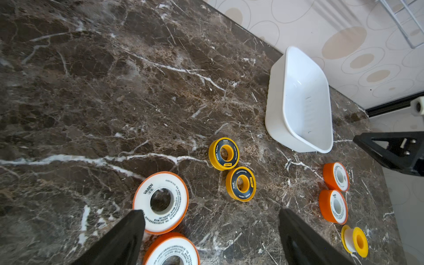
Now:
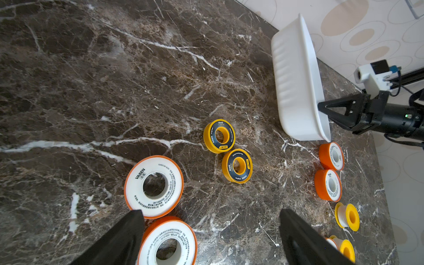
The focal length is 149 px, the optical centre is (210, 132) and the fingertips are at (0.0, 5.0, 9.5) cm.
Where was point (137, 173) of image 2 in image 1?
[145, 189]
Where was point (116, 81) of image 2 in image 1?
[131, 100]
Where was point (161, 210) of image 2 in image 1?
[166, 225]
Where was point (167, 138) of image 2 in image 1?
[175, 154]
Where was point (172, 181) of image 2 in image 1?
[178, 197]
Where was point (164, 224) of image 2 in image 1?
[168, 240]
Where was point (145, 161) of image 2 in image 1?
[153, 176]
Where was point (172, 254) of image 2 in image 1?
out of view
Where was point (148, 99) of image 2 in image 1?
[159, 117]
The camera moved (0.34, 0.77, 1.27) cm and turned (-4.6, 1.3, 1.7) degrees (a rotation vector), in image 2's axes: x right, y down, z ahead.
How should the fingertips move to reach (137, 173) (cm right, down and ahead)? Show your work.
Match in image 1: (145, 189)
Lens distortion: small
With the camera's turn undone = (145, 189) rotated by (4.6, -1.3, -1.7) degrees = (144, 178)
Shift in x = 144 - 137 = 7 px, too small to triangulate
Depth: about 18.6 cm
Right of the camera: about -9.1 cm
Down from the camera: about 4.9 cm
Offset = (right, down, depth) - fingertips = (-9.1, 4.9, 18.6) - (0.0, 5.0, 9.5) = (-9.1, -0.1, 9.1) cm
Between the fingers? no
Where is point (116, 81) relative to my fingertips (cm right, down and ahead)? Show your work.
Match in image 1: (131, 100)
Lens distortion: small
With the camera's turn undone = (131, 100) rotated by (4.6, -1.3, -1.7) degrees = (124, 89)
Shift in x = 124 - 116 = 8 px, too small to triangulate
Depth: about 21.7 cm
Right of the camera: about -13.7 cm
Down from the camera: about -7.0 cm
Offset = (right, down, depth) - fingertips = (-13.7, -7.0, 21.7) - (0.0, 5.0, 9.5) = (-13.7, -12.0, 12.2) cm
Between the fingers? no
